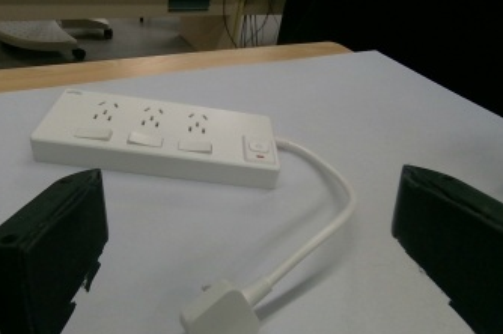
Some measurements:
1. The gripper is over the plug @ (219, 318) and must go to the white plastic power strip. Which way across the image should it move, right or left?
left
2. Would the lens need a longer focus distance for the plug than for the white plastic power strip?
no
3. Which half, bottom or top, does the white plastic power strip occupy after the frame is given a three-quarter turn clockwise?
bottom
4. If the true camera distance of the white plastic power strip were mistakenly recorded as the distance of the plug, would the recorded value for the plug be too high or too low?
too high
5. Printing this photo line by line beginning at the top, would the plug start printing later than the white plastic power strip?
yes
